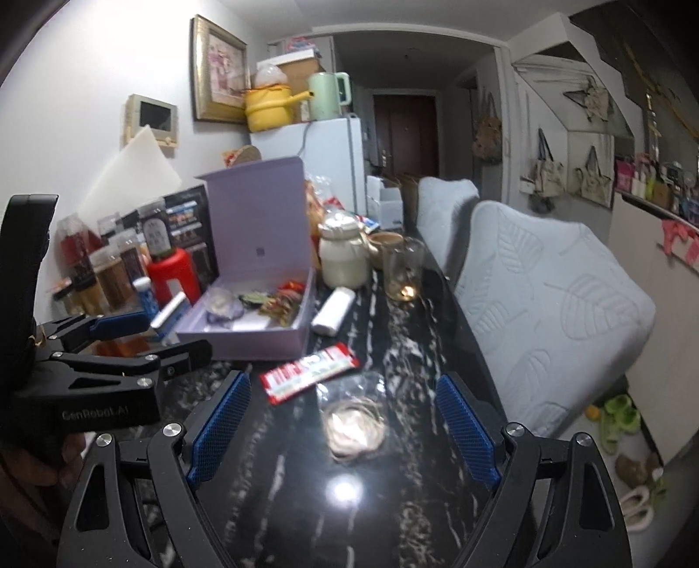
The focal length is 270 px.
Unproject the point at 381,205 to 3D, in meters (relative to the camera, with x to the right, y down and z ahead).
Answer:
(0.133, -0.333, 0.919)

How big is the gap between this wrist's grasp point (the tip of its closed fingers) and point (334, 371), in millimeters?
248

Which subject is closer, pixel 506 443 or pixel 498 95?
pixel 506 443

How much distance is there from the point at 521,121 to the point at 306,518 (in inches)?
90.45

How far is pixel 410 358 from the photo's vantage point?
0.390 m

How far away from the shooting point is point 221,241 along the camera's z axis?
0.548m

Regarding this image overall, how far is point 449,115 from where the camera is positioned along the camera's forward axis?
282.6cm

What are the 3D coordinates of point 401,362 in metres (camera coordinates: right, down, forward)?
(0.085, 0.096, 0.384)

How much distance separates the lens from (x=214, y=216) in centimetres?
52.7

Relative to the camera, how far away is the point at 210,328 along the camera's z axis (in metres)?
0.487

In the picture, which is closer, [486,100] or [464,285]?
[464,285]

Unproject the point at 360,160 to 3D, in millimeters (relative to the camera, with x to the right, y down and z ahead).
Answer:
(73, -609, 1077)

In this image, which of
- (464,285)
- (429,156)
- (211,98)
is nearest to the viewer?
(464,285)

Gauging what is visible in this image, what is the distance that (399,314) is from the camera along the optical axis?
49.3cm

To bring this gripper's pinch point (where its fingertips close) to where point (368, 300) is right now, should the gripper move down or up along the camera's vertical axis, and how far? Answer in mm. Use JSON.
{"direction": "up", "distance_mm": 31}

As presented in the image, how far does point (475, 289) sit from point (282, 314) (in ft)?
1.262

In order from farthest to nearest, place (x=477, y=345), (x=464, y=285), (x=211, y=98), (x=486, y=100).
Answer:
(x=486, y=100)
(x=211, y=98)
(x=464, y=285)
(x=477, y=345)

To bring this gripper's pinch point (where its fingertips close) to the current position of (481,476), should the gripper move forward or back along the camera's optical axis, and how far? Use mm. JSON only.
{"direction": "back", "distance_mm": 67}

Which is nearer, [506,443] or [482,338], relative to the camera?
[506,443]

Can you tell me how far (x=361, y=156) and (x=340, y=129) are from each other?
15.5 cm

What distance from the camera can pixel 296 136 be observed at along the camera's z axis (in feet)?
3.377

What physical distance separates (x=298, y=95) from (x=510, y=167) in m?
1.541

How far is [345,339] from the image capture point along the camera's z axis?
44.3 cm

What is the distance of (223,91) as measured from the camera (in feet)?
2.614

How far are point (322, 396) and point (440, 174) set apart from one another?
4.035m

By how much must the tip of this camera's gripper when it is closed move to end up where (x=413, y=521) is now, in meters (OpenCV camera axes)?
(0.065, 0.176, 0.054)

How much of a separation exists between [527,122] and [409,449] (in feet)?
7.239
